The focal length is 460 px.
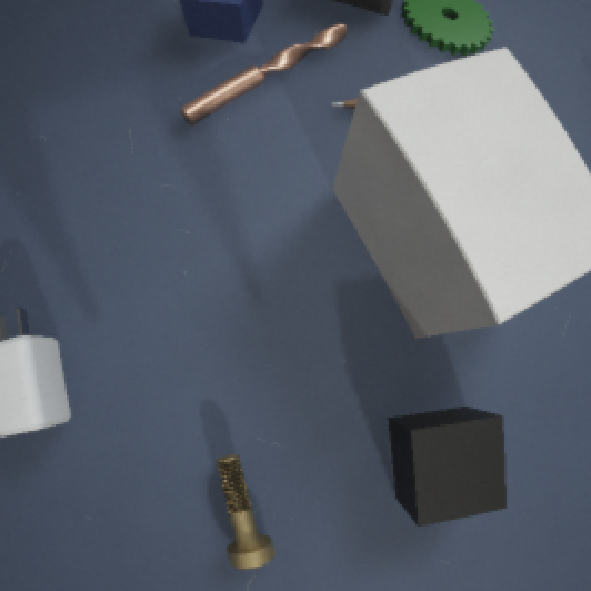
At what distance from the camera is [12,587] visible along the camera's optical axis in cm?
19.4

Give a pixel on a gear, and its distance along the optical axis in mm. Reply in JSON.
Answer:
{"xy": [443, 32], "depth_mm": 239}

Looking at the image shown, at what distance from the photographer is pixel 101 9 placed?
24.8 cm

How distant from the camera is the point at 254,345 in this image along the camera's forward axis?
0.715 feet

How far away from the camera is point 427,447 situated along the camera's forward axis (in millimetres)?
172

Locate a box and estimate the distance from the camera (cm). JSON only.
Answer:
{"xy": [469, 194], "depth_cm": 13.4}

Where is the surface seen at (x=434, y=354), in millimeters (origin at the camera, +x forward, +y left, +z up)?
(219, -69, -28)

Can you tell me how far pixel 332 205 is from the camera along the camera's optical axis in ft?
0.75

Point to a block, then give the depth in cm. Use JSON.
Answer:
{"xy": [223, 1], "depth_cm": 21.0}

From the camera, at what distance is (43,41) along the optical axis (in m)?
0.24

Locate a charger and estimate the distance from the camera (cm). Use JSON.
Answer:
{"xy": [25, 381], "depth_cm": 17.7}

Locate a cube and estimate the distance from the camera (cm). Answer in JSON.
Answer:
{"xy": [449, 463], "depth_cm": 17.1}

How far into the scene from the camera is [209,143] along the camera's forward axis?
23.3 cm

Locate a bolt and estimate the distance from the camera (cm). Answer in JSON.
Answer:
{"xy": [243, 518], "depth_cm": 18.9}

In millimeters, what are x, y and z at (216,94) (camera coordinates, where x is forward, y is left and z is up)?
(225, 40, 108)

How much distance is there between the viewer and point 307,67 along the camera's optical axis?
0.792ft
